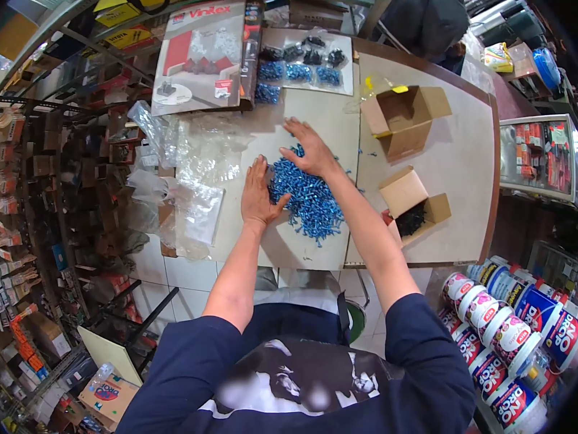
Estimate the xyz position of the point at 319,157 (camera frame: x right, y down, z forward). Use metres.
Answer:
(0.068, -0.127, 0.467)

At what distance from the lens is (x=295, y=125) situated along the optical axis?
0.501 meters

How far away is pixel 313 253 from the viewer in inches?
22.91

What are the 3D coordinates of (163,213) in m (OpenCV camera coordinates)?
(-0.338, -0.009, 0.532)

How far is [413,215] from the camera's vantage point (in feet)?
1.633

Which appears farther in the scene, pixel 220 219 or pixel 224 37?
pixel 220 219

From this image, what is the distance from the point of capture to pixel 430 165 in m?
0.535

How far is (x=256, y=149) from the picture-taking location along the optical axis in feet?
1.709

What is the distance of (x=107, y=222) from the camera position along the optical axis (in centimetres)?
122.9

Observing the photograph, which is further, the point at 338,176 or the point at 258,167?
the point at 258,167

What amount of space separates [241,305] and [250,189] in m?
0.285

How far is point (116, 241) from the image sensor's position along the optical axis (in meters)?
1.278

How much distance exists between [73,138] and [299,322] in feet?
5.800

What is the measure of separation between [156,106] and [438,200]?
2.334ft

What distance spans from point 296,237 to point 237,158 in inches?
9.76

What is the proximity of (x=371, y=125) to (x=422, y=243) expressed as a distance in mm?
412

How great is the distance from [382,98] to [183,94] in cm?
51.8

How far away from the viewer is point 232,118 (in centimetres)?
49.0

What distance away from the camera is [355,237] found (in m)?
0.405

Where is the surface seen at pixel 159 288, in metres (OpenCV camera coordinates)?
(-0.993, 0.561, 1.453)
